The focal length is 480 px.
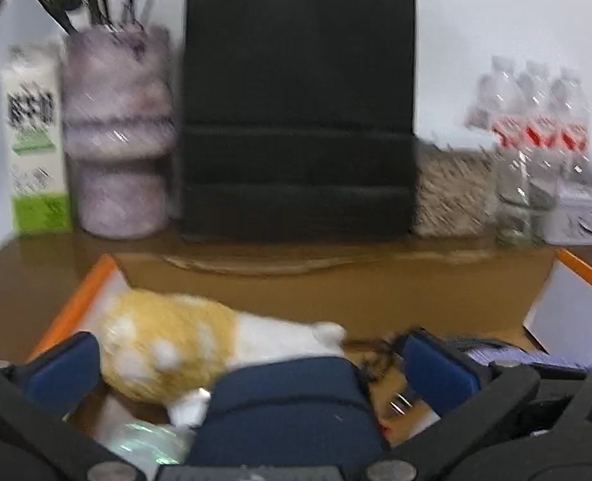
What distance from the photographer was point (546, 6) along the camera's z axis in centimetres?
57.5

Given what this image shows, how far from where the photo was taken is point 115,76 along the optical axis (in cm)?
45.8

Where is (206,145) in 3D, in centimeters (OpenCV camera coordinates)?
(-9.7, -10.3, 50.4)

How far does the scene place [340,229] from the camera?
54.0 cm

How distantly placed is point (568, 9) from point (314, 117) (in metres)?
0.46

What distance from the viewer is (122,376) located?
0.20m

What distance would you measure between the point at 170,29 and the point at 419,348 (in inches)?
21.55

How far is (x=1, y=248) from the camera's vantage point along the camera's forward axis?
1.593 ft

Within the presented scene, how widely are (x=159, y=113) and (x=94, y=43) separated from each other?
107 mm

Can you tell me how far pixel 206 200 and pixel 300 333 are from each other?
294 millimetres

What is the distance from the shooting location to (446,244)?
1.795ft

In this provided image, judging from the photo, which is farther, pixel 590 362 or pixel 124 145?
pixel 124 145

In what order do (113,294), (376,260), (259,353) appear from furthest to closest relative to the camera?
1. (376,260)
2. (113,294)
3. (259,353)

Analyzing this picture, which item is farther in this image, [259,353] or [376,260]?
[376,260]

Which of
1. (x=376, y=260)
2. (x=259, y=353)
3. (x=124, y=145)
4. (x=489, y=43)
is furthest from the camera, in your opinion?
(x=489, y=43)

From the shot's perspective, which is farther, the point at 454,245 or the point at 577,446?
the point at 454,245

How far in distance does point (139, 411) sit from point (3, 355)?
0.470 feet

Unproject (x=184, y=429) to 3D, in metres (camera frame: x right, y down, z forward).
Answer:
(-0.043, 0.076, 0.176)

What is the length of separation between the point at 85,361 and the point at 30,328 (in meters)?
0.26

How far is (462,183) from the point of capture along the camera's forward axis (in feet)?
1.78

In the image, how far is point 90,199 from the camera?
0.52 meters

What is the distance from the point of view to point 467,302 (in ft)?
1.09

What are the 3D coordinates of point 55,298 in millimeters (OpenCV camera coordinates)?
(-215, 54, 387)
